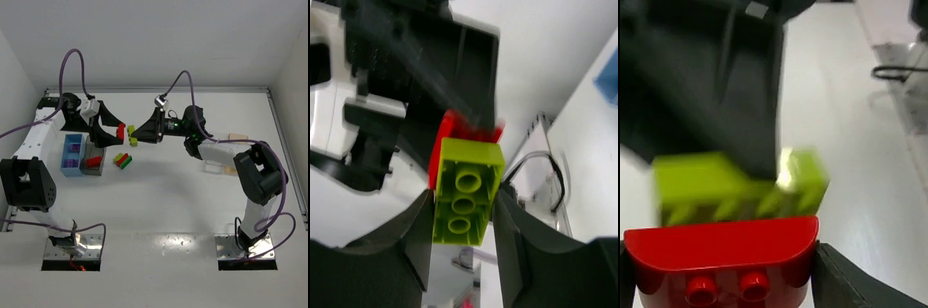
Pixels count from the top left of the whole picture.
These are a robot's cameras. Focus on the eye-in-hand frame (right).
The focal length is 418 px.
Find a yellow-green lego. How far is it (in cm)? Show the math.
Pixel: (741, 190)
Opposite edges: (654, 192), (828, 178)
Size in pixels = sqrt((828 - 654)^2 + (192 - 178)^2) = 175 px
Actual size: about 6.3 cm
Distance = focal length * actual size / size in pixels = 418 * 6.3 / 175 = 15.0 cm
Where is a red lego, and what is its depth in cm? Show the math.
Pixel: (722, 268)
Opposite edges: (637, 284), (810, 270)
Size in pixels = sqrt((810 - 637)^2 + (284 - 270)^2) = 174 px
Actual size: about 5.5 cm
Distance = focal length * actual size / size in pixels = 418 * 5.5 / 174 = 13.2 cm
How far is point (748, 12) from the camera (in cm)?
18.1
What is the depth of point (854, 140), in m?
0.559
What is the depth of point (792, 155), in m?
0.162
